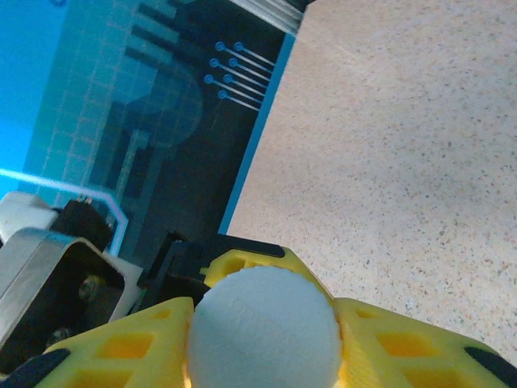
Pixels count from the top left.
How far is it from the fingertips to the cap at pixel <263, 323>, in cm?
1.2 cm.
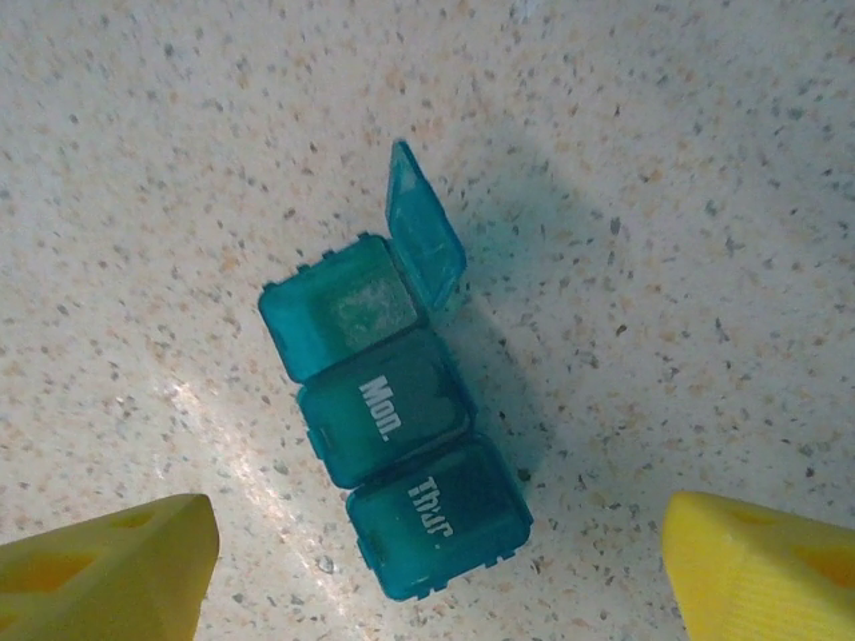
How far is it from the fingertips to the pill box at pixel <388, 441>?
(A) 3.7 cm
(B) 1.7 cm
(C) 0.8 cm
A
